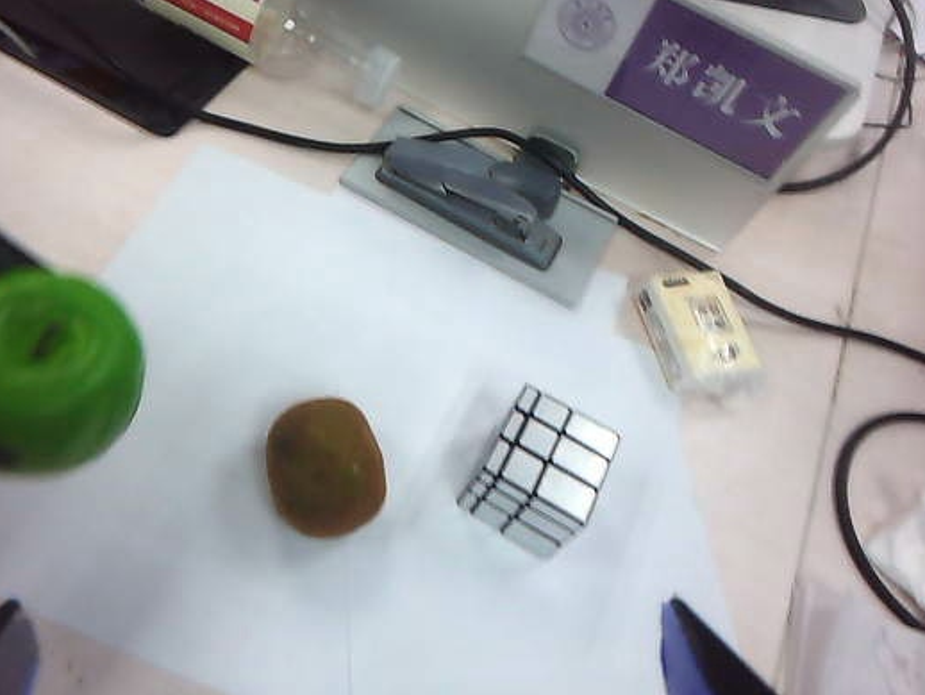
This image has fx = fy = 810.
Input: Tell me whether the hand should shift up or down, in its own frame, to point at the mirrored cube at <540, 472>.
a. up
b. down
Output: b
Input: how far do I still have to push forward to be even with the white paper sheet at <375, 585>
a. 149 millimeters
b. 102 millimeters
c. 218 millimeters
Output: c
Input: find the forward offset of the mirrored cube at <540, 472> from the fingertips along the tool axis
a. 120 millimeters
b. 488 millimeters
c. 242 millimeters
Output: c
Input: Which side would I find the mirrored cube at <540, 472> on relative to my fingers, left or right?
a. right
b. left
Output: a
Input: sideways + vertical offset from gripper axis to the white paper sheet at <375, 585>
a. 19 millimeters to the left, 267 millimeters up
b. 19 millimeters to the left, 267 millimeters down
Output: b
